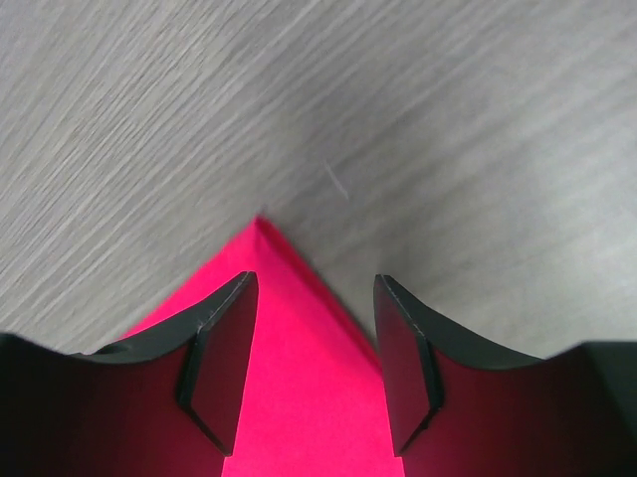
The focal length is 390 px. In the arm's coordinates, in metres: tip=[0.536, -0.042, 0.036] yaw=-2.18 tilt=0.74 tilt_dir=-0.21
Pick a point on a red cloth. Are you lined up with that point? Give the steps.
Red cloth: at (313, 419)
Where the gripper would land if lowered vertically: (323, 275)
Offset right in the picture ≈ -0.005 m
Offset up in the picture ≈ -0.070 m
Picture right, in the arm's axes = (cos(yaw), sin(yaw)) = (cos(-2.18), sin(-2.18)) = (-0.572, -0.820)
Picture up, in the arm's axes = (-sin(yaw), cos(yaw)) = (0.820, -0.572)
Move = offset right · picture right + offset up · picture up = -0.005 · (-0.572, -0.820) + (-0.070) · (0.820, -0.572) = (-0.055, 0.044) m
Goal = tip + move = (0.536, -0.042) + (-0.055, 0.044) = (0.481, 0.002) m
Length of the move = √((-0.055)² + 0.044²) = 0.070 m
Lined up (within 0.02 m)? 0.070 ≥ 0.02, so no
